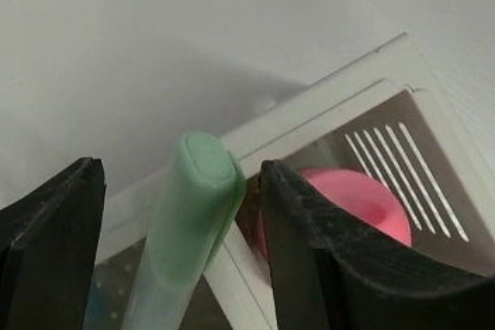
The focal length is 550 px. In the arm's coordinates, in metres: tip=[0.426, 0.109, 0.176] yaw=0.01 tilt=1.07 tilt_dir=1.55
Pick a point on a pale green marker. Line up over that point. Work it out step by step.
Pale green marker: at (201, 195)
Where the gripper would land: (179, 169)
Gap right in the image ≈ 0.005 m
Gap up in the image ≈ -0.007 m
Image right, in the arm's axes = (cos(yaw), sin(yaw)) = (cos(0.01), sin(0.01)) = (1.000, 0.010)
Image up, in the arm's axes = (-sin(yaw), cos(yaw)) = (-0.010, 1.000)
Move = gap right × image right + gap up × image up = 0.005 × (1.000, 0.010) + (-0.007) × (-0.010, 1.000) = (0.005, -0.007) m
Target = tip + move = (0.426, 0.109) + (0.005, -0.007) = (0.431, 0.102) m
Distance to move = √(0.005² + (-0.007)²) = 0.009 m
Lined up to begin with (within 0.02 m)? 0.009 < 0.02, so yes
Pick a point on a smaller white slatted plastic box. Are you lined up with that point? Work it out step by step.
Smaller white slatted plastic box: at (386, 107)
Where the gripper would land: (179, 169)
Gap right in the image ≈ 0.077 m
Gap up in the image ≈ 0.026 m
Image right, in the arm's axes = (cos(yaw), sin(yaw)) = (cos(0.01), sin(0.01)) = (1.000, 0.010)
Image up, in the arm's axes = (-sin(yaw), cos(yaw)) = (-0.010, 1.000)
Move = gap right × image right + gap up × image up = 0.077 × (1.000, 0.010) + 0.026 × (-0.010, 1.000) = (0.077, 0.027) m
Target = tip + move = (0.426, 0.109) + (0.077, 0.027) = (0.503, 0.136) m
Distance to move = √(0.077² + 0.027²) = 0.082 m
Lined up (within 0.02 m)? 0.082 ≥ 0.02, so no
